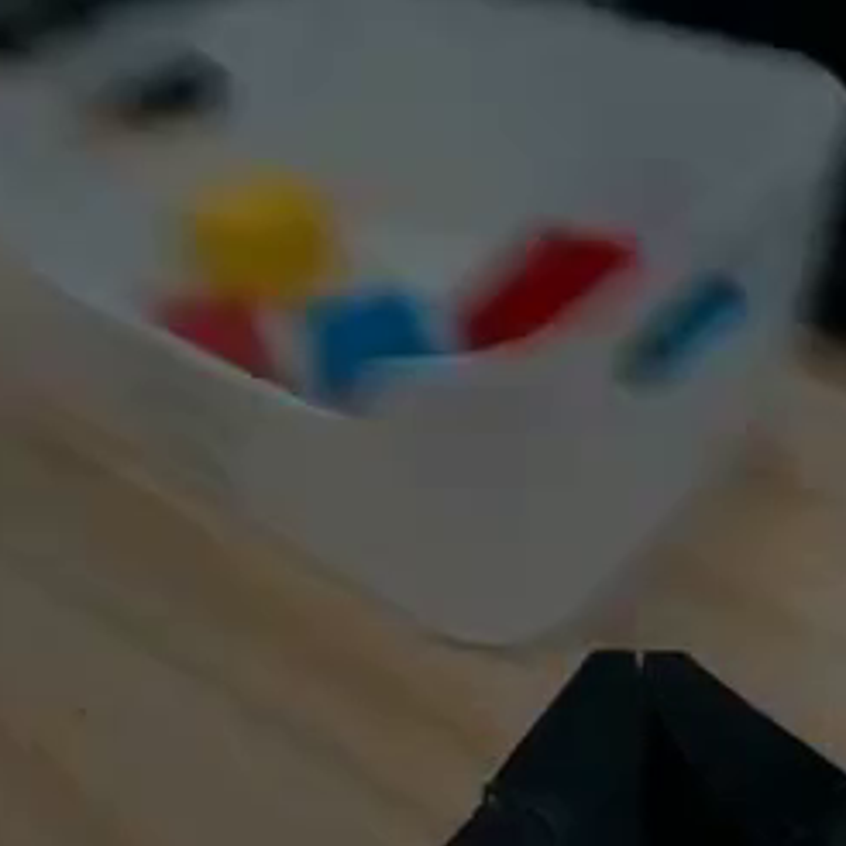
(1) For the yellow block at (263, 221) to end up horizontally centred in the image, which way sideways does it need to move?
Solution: right
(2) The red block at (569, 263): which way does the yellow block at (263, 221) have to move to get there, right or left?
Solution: right
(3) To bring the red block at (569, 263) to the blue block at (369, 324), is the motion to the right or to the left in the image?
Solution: left
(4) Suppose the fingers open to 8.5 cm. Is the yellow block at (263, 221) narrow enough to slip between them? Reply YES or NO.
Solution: YES
